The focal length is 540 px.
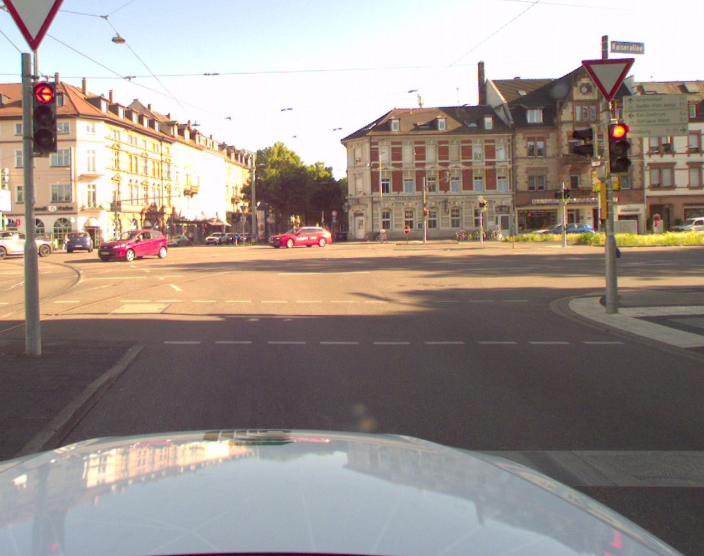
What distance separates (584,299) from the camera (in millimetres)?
11686

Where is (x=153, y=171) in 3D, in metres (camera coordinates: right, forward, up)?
(-26.46, 67.00, 13.97)

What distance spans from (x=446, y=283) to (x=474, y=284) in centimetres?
67

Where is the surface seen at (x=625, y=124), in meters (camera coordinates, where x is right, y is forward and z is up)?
(4.45, 10.01, 2.60)

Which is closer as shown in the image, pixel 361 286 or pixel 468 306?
pixel 468 306

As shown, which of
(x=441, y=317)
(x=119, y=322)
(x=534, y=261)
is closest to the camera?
(x=119, y=322)

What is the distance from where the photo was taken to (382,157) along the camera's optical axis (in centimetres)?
5868

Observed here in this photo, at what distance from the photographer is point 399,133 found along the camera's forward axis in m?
58.1

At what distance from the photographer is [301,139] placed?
77.3 feet

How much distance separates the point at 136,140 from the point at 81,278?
53.0 metres

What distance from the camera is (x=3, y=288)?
12.5 meters

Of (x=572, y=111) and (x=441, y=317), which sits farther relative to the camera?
(x=572, y=111)

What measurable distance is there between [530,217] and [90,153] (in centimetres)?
4891

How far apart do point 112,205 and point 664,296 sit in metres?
53.8

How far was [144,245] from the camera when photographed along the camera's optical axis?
79.8 ft

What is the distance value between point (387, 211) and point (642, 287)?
1845 inches

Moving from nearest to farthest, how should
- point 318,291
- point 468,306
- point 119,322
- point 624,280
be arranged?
point 119,322
point 468,306
point 318,291
point 624,280

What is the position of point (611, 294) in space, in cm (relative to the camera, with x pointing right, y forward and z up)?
(498, 1218, -26)

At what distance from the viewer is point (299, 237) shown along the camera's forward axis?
38178 mm

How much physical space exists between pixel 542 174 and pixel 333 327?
58626 mm

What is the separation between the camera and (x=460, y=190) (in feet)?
199

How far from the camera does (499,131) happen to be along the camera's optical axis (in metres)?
60.1
